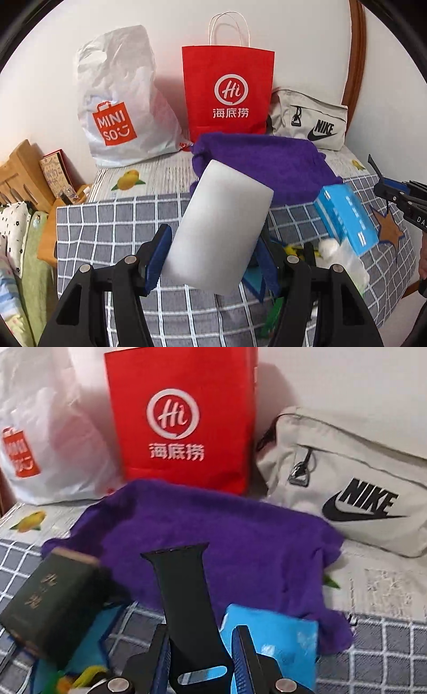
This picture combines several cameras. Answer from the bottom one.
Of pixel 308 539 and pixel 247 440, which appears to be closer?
pixel 308 539

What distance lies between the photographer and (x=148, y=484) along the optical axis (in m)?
0.476

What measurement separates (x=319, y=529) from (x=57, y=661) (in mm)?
372

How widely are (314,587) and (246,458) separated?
0.240m

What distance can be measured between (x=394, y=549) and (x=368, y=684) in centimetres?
25.1

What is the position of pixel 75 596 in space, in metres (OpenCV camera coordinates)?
(-0.142, 0.074, 0.249)

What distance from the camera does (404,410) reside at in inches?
16.66

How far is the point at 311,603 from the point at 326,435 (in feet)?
0.836

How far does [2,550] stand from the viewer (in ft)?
1.180

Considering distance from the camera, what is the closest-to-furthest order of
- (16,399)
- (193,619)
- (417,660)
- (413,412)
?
1. (193,619)
2. (417,660)
3. (16,399)
4. (413,412)

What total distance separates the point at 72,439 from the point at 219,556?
319 millimetres

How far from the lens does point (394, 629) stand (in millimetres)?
259

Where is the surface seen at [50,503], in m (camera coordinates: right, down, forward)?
(-0.322, -0.045, 0.482)

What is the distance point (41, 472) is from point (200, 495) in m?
0.290

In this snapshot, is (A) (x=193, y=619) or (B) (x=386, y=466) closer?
(A) (x=193, y=619)

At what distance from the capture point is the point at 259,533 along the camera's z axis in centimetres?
41.3

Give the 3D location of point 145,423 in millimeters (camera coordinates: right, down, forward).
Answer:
(-110, -165, 430)

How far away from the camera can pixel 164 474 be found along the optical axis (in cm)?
48.2

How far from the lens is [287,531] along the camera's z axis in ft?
1.339

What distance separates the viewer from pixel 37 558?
13.82 inches

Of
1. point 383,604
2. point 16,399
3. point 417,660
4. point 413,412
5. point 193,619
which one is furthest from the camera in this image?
point 413,412

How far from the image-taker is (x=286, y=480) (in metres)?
0.421

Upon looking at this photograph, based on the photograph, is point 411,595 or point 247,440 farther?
point 247,440
